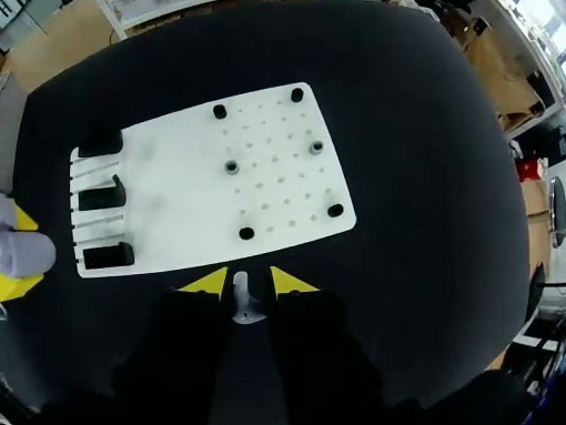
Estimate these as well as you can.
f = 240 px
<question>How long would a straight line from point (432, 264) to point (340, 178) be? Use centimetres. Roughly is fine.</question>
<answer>I'd say 15 centimetres.</answer>
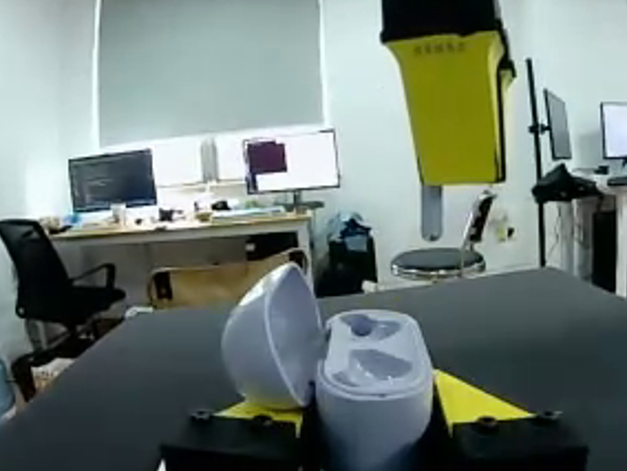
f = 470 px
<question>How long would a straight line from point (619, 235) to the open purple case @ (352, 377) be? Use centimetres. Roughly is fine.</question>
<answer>I'd say 261 centimetres.</answer>
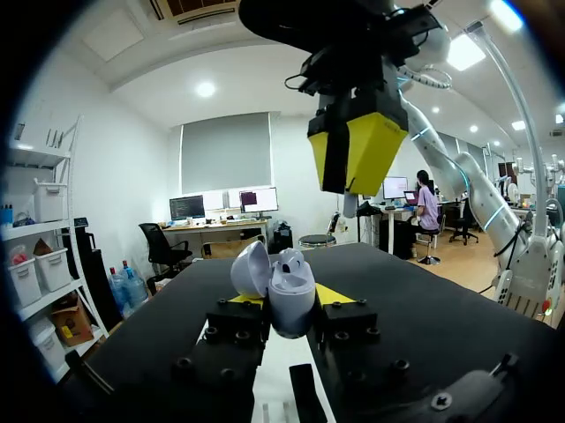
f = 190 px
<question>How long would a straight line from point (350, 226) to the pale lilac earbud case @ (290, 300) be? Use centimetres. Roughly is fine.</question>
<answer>I'd say 310 centimetres.</answer>
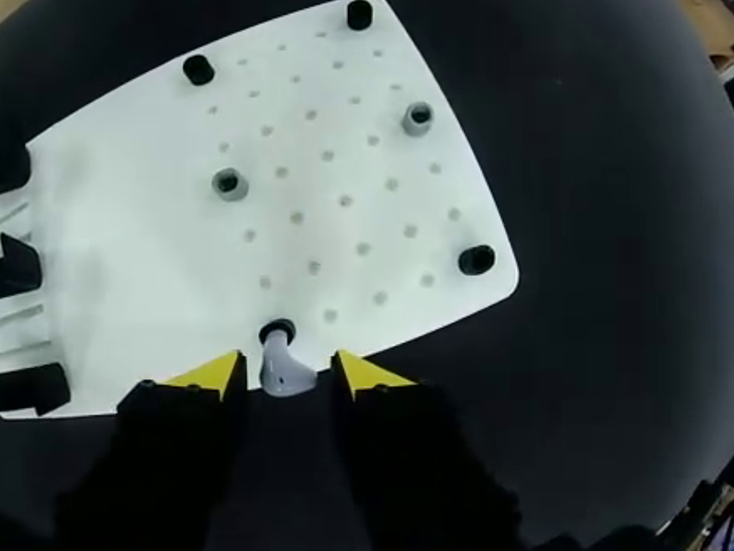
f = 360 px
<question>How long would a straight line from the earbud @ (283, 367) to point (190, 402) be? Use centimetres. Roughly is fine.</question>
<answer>I'd say 3 centimetres.</answer>
